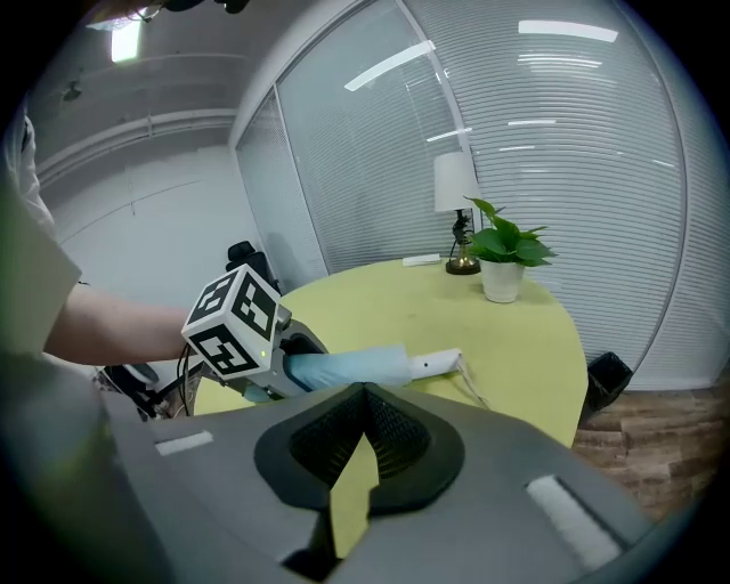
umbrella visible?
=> yes
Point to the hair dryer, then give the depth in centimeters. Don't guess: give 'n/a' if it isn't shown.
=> n/a
